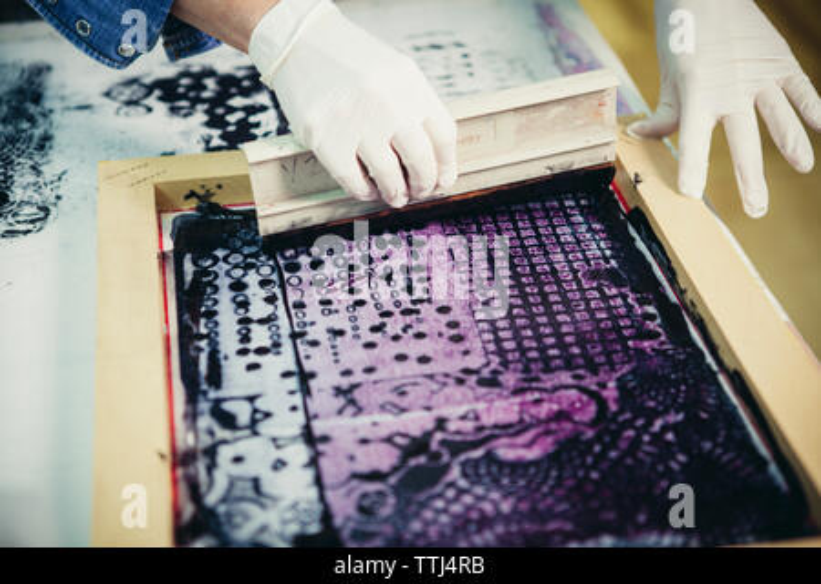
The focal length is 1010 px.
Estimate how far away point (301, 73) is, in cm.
71.5
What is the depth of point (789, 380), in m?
0.65
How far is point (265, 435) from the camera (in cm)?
62.6
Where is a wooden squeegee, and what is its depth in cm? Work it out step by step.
Position in the image: (480, 150)
Edges: (254, 198), (615, 110)
Apparent span = √((615 - 254)² + (198 - 110)²) = 372 px
True span ≈ 27.0 cm
Distance from the camera = focal length × true span / apparent span = 1010 × 27.0 / 372 = 73.3 cm
